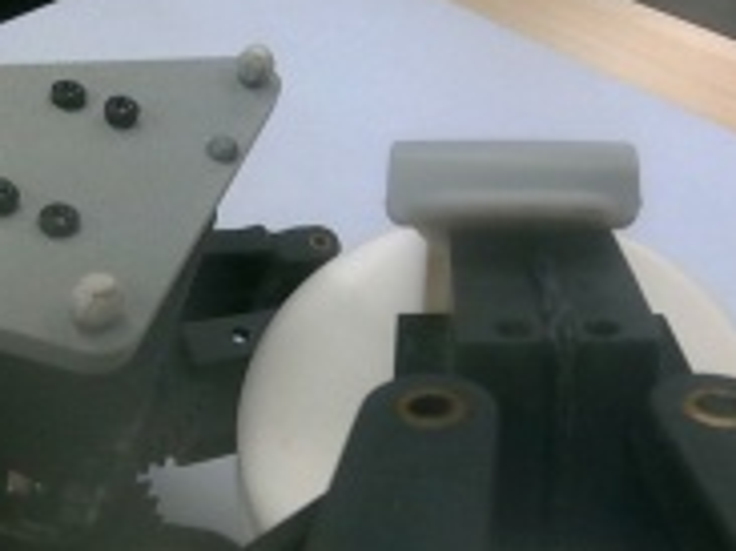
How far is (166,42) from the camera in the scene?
0.428 m

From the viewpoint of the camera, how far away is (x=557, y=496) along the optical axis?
0.081 metres

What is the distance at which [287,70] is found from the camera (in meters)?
0.403

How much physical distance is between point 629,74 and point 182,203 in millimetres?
356

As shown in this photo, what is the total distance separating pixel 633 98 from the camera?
1.211 ft

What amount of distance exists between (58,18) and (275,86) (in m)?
0.365

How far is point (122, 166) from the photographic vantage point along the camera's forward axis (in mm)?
112

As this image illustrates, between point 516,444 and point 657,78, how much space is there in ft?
1.236

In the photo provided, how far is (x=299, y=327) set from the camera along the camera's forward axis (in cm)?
13.9

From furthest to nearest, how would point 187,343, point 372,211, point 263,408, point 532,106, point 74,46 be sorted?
point 74,46, point 532,106, point 372,211, point 187,343, point 263,408

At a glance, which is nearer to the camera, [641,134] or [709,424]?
[709,424]

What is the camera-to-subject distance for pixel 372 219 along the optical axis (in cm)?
32.6

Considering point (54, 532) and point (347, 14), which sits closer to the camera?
point (54, 532)

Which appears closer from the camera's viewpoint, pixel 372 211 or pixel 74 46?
pixel 372 211

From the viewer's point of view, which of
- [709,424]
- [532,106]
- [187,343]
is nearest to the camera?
[709,424]

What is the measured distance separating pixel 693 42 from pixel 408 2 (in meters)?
0.151

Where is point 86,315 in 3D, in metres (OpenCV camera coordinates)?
(-0.029, 0.004, 0.094)

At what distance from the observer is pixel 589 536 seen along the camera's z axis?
0.081 m

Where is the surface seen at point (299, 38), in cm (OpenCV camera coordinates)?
(-3.3, -11.6, 42.2)

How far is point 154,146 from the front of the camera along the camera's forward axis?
0.384 feet

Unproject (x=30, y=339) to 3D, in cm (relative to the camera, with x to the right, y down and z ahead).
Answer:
(-3.5, 0.6, 9.4)

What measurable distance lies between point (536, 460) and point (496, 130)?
0.290 m

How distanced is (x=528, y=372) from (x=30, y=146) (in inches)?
2.68
